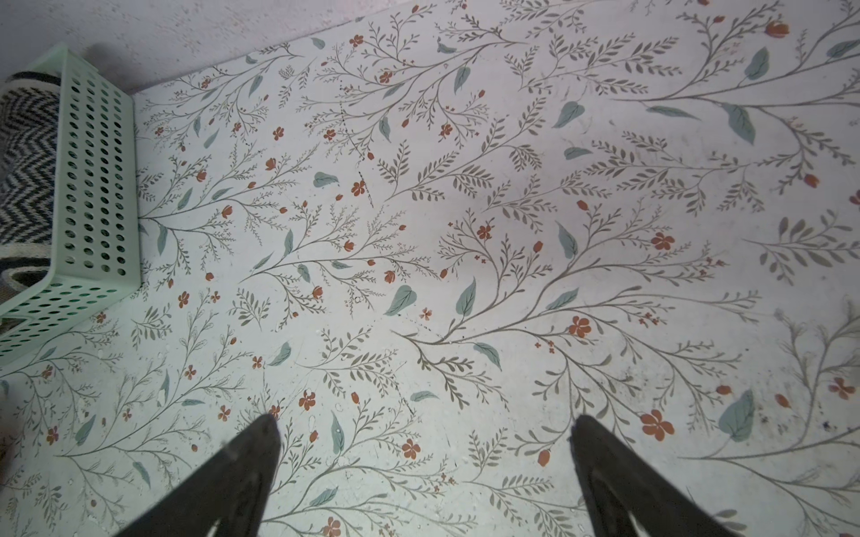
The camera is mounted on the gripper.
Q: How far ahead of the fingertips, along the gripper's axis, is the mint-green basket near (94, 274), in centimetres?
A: 21.7 centimetres
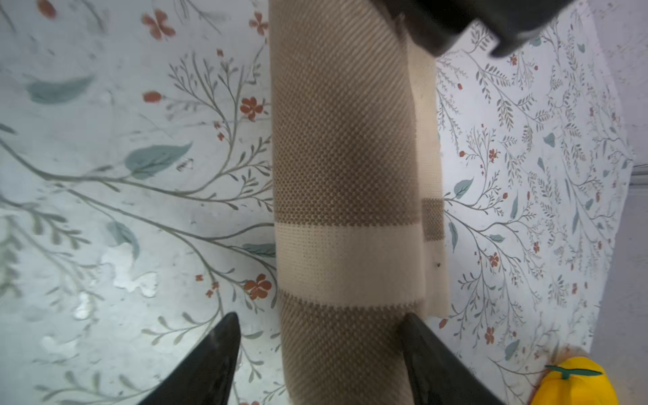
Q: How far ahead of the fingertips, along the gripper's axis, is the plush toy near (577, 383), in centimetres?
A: 9.1 centimetres
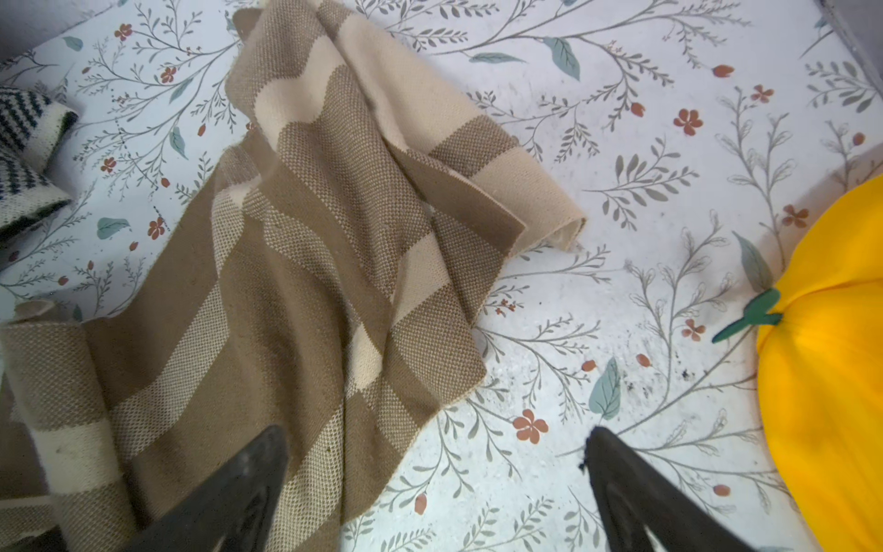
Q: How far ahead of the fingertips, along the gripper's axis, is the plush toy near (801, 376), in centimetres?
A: 5.3 centimetres
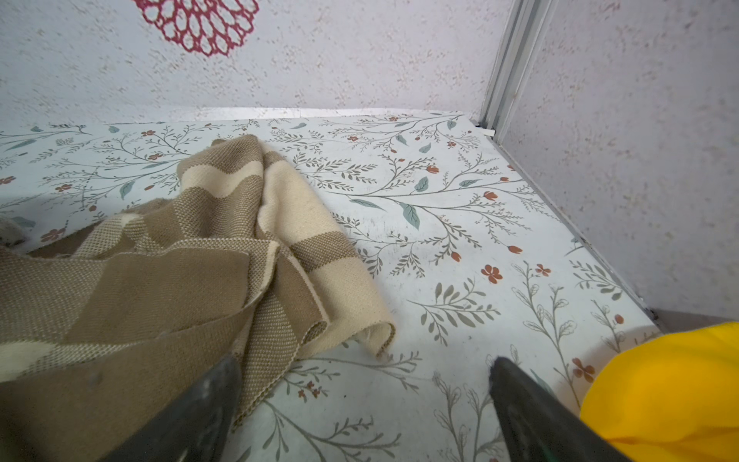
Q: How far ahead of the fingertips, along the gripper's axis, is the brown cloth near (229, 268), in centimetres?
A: 8.4 centimetres
